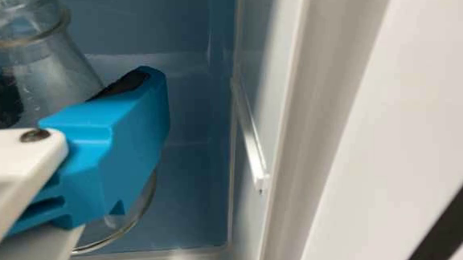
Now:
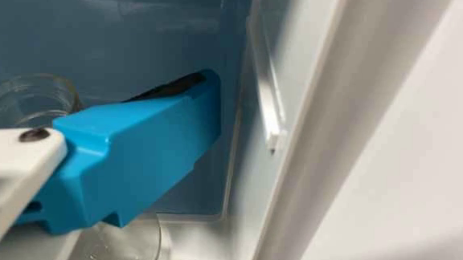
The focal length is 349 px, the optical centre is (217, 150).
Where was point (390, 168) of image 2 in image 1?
[345, 202]
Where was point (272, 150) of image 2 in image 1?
[260, 191]
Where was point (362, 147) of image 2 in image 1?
[325, 186]
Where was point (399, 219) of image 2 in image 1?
[357, 240]
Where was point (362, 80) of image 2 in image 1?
[316, 139]
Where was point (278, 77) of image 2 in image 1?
[258, 131]
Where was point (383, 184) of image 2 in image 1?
[343, 214]
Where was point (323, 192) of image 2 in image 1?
[304, 222]
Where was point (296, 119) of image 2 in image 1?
[273, 168]
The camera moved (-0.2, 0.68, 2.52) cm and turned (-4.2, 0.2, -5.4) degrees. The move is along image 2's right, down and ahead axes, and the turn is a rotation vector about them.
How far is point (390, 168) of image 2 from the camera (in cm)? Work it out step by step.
In image 1: (345, 202)
Lens distortion: small
Corrected for the turn = (345, 202) rotated by (4.2, -0.2, 5.4) degrees = (338, 188)
Disparity in x = 338 - 390 = -52 px
Pixels from centre = 338 - 217 = 121 px
Depth = (focal length * move right - pixels from centre * move ahead) / disparity = (349 * (-0.2) - 121 * 2.52) / (-52) = (-69.8 - 304.92) / (-52) = -374.72 / (-52) = 7.2 cm
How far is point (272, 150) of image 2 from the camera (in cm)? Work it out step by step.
In image 1: (260, 191)
Lens distortion: small
Corrected for the turn = (260, 191) rotated by (4.2, -0.2, 5.4) degrees = (256, 169)
Disparity in y = 169 - 150 = 19 px
Pixels from centre = 169 - 150 = 19 px
Depth = (focal length * move down - pixels from centre * move ahead) / disparity = (349 * 0.68 - 19 * 2.52) / 19 = (237.32 - 47.88) / 19 = 189.44 / 19 = 10.0 cm
